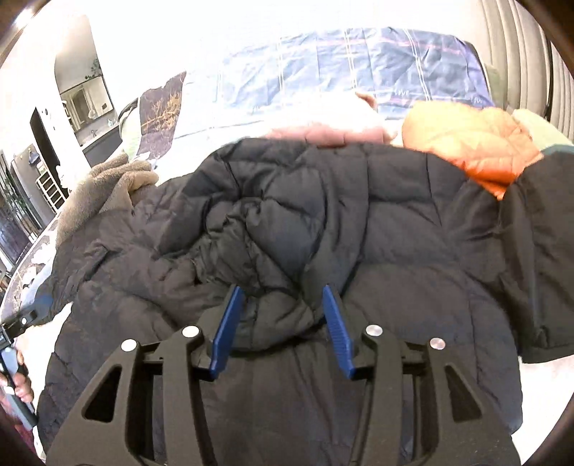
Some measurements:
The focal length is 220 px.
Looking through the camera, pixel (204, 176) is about 234 millimeters away.
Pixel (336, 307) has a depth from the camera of 92 millimeters.
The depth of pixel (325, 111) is 272 millimeters.
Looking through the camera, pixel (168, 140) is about 990 millimeters away.
